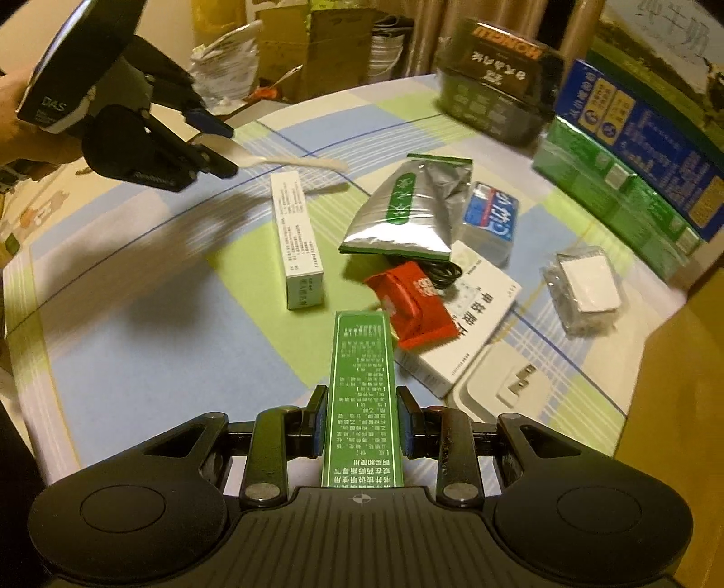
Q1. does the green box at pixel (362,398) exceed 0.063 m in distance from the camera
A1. Yes.

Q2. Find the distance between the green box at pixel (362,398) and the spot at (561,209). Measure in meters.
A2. 0.401 m.

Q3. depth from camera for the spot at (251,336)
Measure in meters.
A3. 0.231 m.

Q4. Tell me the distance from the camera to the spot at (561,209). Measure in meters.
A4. 0.370 m.

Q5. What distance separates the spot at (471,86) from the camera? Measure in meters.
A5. 0.392 m.

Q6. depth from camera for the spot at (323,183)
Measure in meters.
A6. 0.332 m.

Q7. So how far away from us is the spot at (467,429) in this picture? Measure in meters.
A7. 0.083 m.

